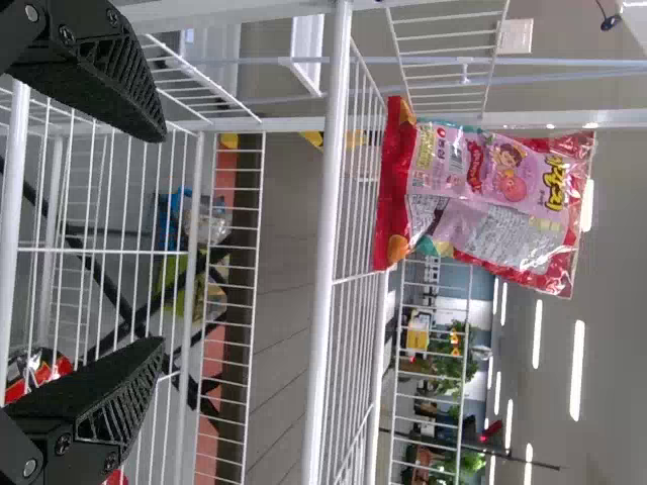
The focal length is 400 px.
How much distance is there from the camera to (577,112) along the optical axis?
418mm
